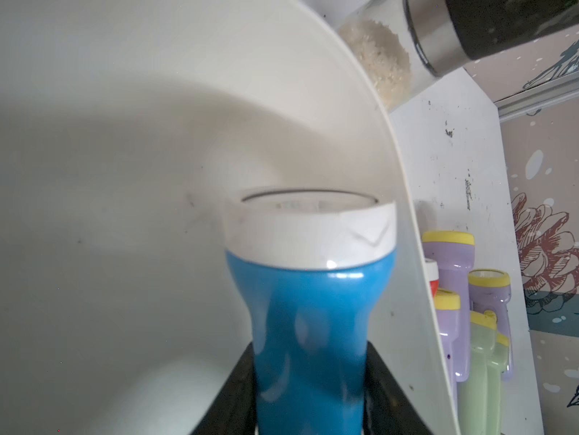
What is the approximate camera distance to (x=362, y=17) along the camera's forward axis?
126mm

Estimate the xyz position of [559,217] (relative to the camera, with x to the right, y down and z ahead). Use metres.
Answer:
(0.608, 0.001, 0.499)

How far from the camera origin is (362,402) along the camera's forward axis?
0.07m

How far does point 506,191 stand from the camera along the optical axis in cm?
50.0

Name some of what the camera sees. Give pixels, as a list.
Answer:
- tray wall [406,226]
- blue flashlight [309,320]

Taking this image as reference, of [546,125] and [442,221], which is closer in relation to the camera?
[442,221]

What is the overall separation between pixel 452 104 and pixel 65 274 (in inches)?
18.00

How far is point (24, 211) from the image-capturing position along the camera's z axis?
3.22 inches

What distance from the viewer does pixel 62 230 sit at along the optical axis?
8.7 centimetres

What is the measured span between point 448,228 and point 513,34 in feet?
0.81

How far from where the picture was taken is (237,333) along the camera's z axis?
120 millimetres

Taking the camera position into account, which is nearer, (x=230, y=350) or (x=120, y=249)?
(x=120, y=249)

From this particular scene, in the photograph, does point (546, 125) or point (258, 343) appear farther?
point (546, 125)

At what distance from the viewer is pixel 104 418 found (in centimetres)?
9.1

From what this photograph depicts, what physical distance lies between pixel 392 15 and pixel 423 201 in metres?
0.19

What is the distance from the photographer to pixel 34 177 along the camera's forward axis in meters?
0.08

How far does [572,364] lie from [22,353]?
835 millimetres

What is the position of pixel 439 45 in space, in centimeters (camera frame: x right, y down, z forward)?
(7.0, -7.5, 10.6)
